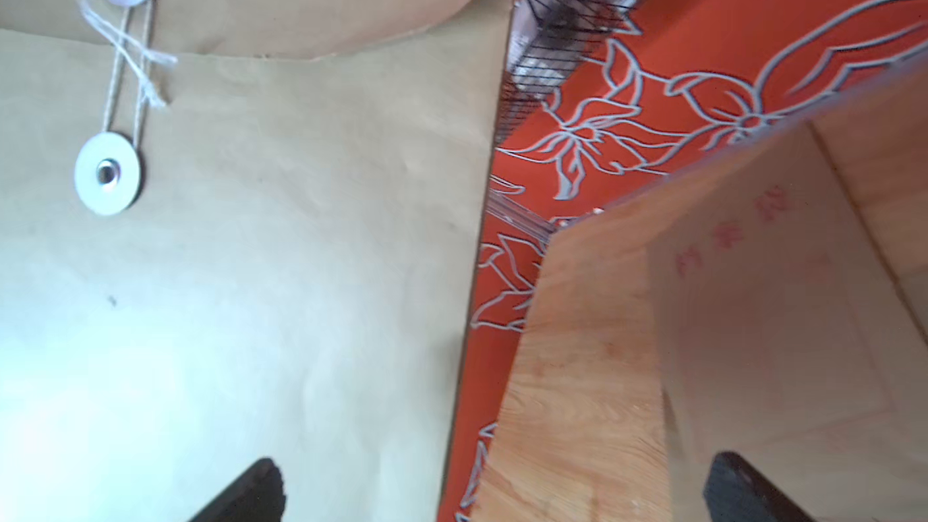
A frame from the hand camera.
Along the image's horizontal axis, which side of the brown paper file bag seen at (103, 358) do the jaws fall on?
Options: left | right
=> right
If a person nudged the white disc seen at (108, 163) into line with the gripper, toward which side of the image would they nudge it?
Options: left | right
=> right
Should the gripper be moved down or up in the picture so that it moves away from the white disc seen at (108, 163)?
Options: down | up
=> down
Starting at the brown paper file bag seen at (103, 358) in the picture, would you move down or up to reach the white disc seen at (108, 163)?
Options: down | up
=> up
